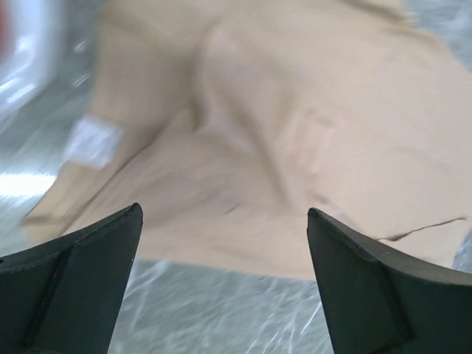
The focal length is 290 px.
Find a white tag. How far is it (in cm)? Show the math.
Position in the image: (94, 138)
Edges: (85, 164), (101, 120)
Apparent size = sqrt((101 - 85)^2 + (164 - 120)^2) = 47 px
Physical size ≈ 3.7 cm
Depth = focal length * physical size / apparent size = 290 * 3.7 / 47 = 22.8 cm
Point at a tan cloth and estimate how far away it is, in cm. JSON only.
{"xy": [284, 107], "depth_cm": 28.1}
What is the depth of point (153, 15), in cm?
20.9
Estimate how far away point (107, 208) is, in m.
0.243
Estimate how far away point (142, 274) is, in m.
0.278
